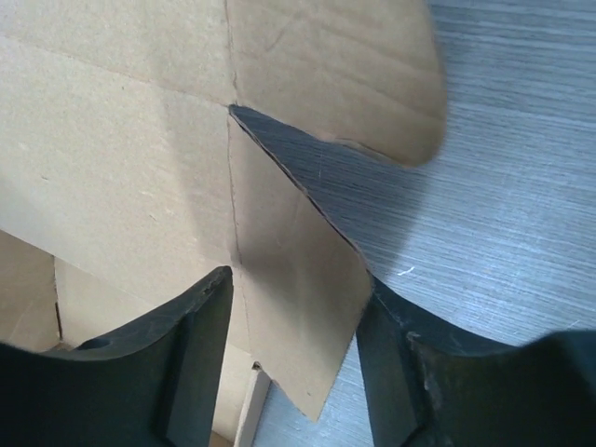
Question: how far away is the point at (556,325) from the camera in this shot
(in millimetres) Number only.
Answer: 216

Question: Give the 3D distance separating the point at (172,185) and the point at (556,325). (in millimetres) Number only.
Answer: 231

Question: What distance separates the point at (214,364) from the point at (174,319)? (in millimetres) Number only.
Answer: 40

